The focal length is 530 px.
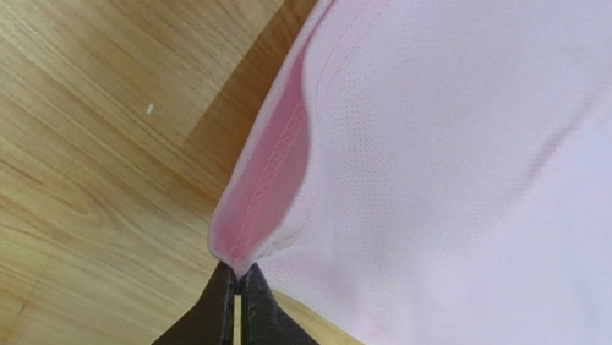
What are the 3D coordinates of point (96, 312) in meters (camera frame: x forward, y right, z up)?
(0.165, -0.070, -0.046)

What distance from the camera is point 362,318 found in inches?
7.97

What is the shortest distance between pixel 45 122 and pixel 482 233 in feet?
0.504

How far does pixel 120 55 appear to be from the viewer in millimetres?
135

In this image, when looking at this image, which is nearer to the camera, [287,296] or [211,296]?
[211,296]

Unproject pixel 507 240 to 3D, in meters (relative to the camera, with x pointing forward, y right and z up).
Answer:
(0.206, 0.075, -0.026)

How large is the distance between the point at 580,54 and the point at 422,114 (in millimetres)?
55

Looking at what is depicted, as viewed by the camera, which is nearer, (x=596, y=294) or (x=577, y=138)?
(x=577, y=138)

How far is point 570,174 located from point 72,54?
0.173 metres

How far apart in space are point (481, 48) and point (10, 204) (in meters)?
0.147

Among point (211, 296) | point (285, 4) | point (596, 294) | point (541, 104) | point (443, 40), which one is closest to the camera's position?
point (211, 296)

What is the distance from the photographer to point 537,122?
0.188 meters

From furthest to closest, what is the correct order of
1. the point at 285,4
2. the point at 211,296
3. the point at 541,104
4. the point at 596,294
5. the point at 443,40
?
the point at 596,294 → the point at 541,104 → the point at 443,40 → the point at 285,4 → the point at 211,296

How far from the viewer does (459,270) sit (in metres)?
0.206

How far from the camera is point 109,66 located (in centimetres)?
13.6

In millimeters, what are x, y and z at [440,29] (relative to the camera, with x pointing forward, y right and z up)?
(163, 39, 42)

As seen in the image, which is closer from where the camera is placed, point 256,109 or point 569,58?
point 256,109

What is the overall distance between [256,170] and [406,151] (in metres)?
0.050

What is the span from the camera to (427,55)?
0.166 meters

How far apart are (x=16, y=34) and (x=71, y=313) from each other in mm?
89

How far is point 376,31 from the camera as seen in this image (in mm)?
158

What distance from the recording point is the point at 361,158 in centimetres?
17.3

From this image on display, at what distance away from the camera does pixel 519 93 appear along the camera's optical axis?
0.181m
